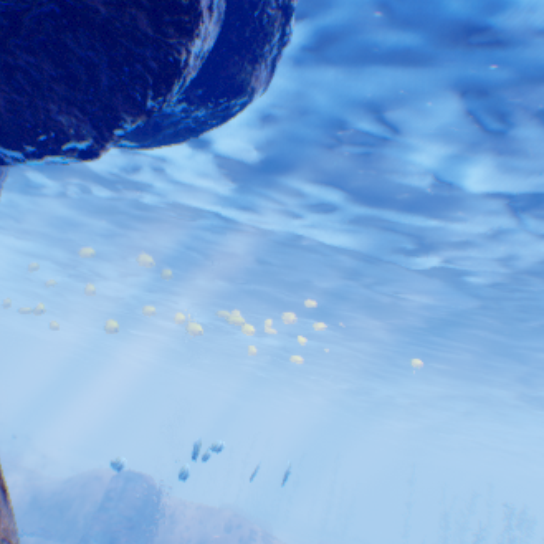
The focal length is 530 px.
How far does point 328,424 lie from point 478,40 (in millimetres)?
74903

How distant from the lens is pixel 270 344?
34.9m

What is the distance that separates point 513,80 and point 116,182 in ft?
38.1

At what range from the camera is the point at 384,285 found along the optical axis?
65.4 ft

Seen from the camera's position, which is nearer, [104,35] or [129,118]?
[104,35]

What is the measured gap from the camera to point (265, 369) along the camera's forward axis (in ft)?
148

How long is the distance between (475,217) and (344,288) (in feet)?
25.5

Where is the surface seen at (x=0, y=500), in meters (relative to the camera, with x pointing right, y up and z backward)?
(-1.23, -1.04, -2.19)

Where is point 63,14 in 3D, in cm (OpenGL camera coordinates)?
(-155, 186, -399)

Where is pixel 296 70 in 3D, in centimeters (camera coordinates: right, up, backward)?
(39, 373, -1063)

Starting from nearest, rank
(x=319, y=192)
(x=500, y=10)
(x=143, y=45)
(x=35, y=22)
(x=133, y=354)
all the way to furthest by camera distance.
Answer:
(x=35, y=22) < (x=143, y=45) < (x=500, y=10) < (x=319, y=192) < (x=133, y=354)

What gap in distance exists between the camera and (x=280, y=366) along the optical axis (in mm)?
41697

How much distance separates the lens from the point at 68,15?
4.00 meters

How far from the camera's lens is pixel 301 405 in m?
64.7

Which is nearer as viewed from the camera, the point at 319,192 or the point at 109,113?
the point at 109,113

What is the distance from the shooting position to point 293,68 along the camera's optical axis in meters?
10.6

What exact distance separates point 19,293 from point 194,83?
40049mm

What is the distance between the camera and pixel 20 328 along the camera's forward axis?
208 ft

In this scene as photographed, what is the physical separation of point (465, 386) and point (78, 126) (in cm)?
3151

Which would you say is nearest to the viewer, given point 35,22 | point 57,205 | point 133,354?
point 35,22

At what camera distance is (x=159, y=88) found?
4549 millimetres

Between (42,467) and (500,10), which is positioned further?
(42,467)

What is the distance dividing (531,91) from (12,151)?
8.70m
